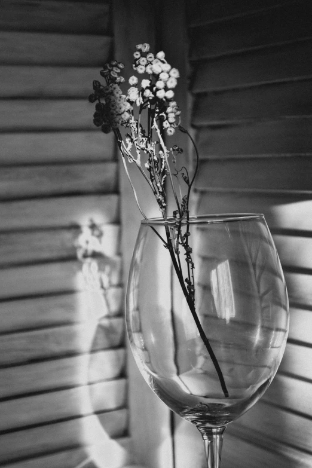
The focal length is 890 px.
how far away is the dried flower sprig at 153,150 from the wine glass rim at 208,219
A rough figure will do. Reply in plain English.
The direct distance between the wine glass rim at 208,219 and the dried flower sprig at 153,150 works out to 5 centimeters.
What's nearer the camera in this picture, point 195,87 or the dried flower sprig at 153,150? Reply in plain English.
Between point 195,87 and the dried flower sprig at 153,150, the lens is nearest to the dried flower sprig at 153,150.
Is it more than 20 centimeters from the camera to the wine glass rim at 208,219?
Yes
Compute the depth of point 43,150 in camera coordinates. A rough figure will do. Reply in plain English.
From the lens, point 43,150 is about 62 centimeters away.
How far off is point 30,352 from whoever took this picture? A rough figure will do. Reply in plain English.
From where the picture was taken, point 30,352 is about 62 centimeters away.
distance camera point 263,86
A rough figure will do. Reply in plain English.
The image puts point 263,86 at a depth of 58 centimeters.
